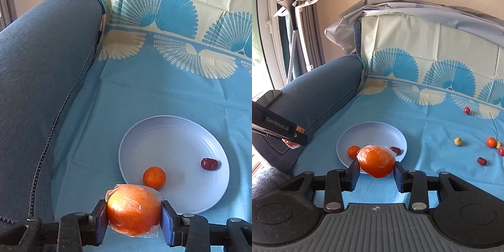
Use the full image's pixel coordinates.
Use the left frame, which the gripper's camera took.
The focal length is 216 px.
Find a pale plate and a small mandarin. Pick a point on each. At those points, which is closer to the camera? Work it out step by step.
Pale plate: pixel (178, 138), depth ≈ 40.7 cm
Small mandarin: pixel (154, 176), depth ≈ 33.5 cm
Comparison: 33.5 < 40.7
Closer to the camera: small mandarin
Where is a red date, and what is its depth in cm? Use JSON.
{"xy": [209, 164], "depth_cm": 37.1}
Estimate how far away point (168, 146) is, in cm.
39.6
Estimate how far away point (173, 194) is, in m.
0.34
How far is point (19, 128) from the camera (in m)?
0.25
